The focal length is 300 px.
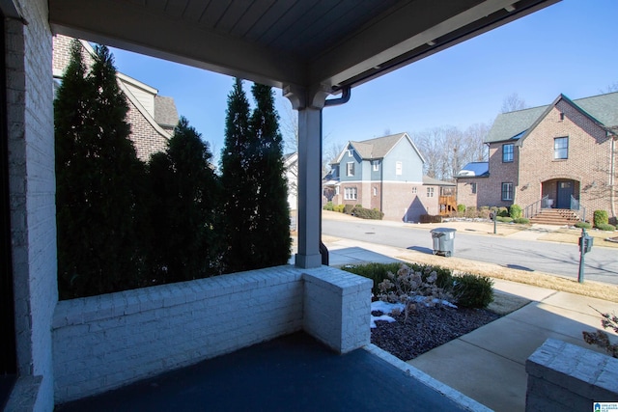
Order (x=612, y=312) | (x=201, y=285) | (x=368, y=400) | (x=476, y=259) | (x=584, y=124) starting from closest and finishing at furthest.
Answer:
(x=368, y=400), (x=201, y=285), (x=612, y=312), (x=476, y=259), (x=584, y=124)

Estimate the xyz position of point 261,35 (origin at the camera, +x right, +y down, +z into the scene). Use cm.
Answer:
(-44, -159, 277)

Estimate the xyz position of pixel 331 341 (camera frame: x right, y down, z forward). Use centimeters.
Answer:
(22, 129, 284)

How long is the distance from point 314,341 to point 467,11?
2.98m

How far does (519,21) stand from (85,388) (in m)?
4.08

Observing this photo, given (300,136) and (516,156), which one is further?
(516,156)

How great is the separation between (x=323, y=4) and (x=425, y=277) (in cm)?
434

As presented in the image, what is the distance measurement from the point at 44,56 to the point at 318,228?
268 centimetres

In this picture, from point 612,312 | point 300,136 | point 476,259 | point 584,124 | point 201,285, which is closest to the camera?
point 201,285

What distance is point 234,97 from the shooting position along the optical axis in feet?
11.8

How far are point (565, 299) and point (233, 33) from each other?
6271mm

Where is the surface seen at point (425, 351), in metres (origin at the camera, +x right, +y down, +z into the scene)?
(1.24, 1.55, 3.17)

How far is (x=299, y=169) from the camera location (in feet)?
11.0

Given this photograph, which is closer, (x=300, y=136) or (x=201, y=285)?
(x=201, y=285)

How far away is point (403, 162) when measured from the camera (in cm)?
2588

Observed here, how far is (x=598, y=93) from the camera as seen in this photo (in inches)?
719

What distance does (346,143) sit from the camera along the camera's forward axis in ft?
91.0

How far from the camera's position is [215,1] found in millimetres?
2287

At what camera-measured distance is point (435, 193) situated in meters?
27.4

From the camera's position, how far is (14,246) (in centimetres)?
141

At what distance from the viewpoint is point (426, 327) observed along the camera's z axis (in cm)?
371

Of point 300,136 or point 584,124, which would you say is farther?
point 584,124

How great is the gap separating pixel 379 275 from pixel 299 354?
255 centimetres
